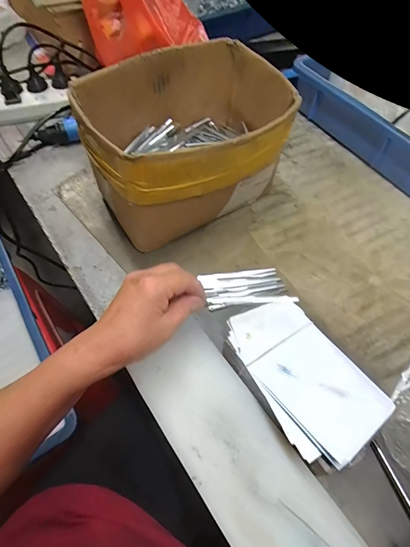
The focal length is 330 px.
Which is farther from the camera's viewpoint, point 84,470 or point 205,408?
point 84,470

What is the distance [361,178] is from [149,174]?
379 millimetres

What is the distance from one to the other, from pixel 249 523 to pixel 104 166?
368mm

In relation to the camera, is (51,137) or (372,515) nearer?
(372,515)

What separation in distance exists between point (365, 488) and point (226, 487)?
0.130 metres

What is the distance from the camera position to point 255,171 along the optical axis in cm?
39.6

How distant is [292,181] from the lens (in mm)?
522

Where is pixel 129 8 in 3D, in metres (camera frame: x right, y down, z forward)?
(-0.101, -0.356, 0.437)

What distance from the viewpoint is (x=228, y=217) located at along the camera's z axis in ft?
1.549

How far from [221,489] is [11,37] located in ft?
2.875

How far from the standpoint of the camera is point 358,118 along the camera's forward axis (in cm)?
51.8

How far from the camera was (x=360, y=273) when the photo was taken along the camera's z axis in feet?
1.434

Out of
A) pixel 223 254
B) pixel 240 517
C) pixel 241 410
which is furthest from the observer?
pixel 223 254

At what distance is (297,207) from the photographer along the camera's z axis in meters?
0.498

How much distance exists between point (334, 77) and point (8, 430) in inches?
27.59

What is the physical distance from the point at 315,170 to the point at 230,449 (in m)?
0.439

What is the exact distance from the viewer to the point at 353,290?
423 millimetres

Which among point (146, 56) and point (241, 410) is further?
point (146, 56)

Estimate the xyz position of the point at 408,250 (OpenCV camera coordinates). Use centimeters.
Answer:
(29.0, -3.3, 46.3)

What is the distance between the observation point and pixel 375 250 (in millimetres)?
458

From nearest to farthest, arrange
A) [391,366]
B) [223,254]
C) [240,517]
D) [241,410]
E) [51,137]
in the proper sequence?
1. [240,517]
2. [241,410]
3. [391,366]
4. [223,254]
5. [51,137]

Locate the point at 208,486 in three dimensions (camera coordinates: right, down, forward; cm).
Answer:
(0.3, 19.4, 29.6)

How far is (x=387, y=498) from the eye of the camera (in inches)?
11.74
